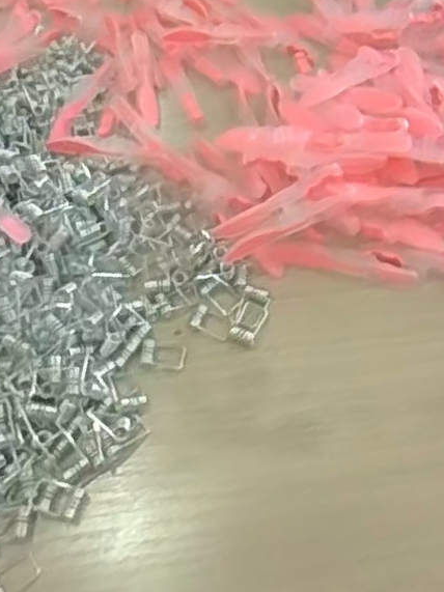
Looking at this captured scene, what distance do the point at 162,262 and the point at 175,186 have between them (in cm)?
6.2

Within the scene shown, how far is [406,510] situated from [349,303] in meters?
0.10

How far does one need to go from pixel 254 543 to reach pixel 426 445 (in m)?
0.09

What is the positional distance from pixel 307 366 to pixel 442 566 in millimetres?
107

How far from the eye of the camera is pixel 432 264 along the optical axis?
0.38m

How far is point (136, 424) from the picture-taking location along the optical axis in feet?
1.17

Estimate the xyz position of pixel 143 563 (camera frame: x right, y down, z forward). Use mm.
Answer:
(-33, 115, 328)

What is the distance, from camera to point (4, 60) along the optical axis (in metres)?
0.49

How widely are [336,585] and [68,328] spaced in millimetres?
176

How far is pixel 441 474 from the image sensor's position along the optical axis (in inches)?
13.00

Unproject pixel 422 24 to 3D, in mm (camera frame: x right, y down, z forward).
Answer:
(138, -187, 462)

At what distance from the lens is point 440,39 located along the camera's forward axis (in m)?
0.46

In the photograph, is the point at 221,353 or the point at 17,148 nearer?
the point at 221,353

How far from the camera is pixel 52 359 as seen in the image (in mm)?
364

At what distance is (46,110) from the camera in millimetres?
457

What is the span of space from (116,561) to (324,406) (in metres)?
0.12

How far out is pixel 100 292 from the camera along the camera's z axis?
1.266ft

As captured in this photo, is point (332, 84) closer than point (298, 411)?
No

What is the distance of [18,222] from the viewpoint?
15.62 inches

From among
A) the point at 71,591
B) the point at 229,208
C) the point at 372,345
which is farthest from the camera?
the point at 229,208

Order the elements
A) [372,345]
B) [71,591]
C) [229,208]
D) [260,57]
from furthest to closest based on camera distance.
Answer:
[260,57]
[229,208]
[372,345]
[71,591]

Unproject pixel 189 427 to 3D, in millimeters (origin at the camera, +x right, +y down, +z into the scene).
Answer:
(-15, 63, 357)

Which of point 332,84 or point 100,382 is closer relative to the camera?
point 100,382
